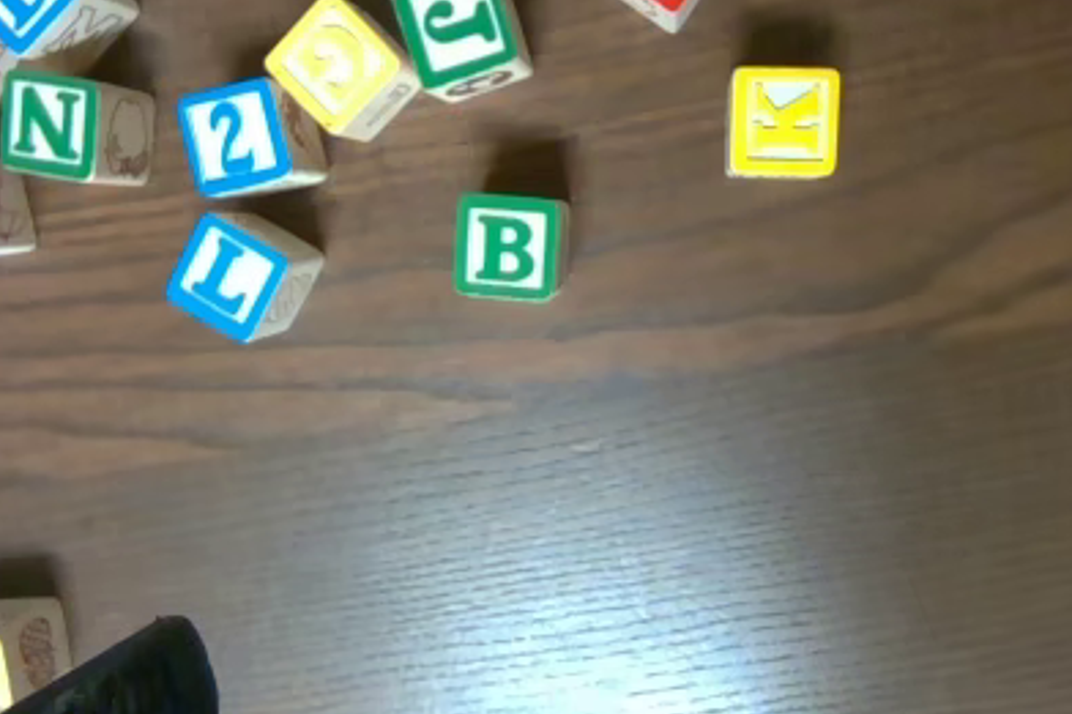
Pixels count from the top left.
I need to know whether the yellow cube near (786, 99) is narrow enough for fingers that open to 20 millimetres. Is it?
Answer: No.
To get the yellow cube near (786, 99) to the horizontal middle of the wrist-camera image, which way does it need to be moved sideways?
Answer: Left.
